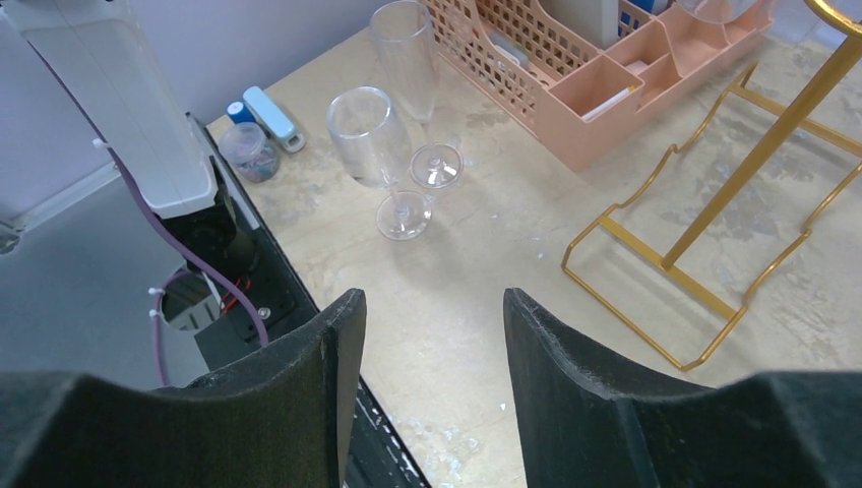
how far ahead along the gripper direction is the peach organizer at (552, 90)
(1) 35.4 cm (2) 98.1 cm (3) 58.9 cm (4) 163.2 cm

1

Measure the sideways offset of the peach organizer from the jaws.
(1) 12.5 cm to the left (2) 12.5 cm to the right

2

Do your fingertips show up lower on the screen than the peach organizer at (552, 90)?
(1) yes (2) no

1

